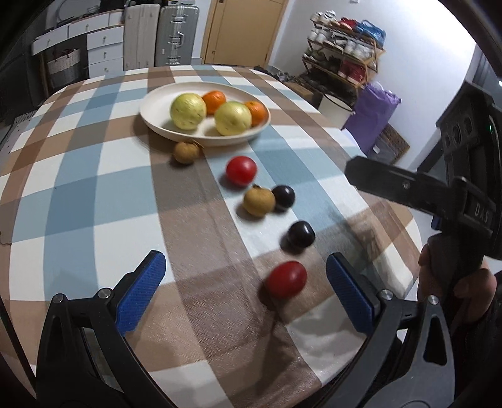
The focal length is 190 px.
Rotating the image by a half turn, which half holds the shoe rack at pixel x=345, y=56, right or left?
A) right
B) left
B) left

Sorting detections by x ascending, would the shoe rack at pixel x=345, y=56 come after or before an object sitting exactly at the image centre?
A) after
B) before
A) after

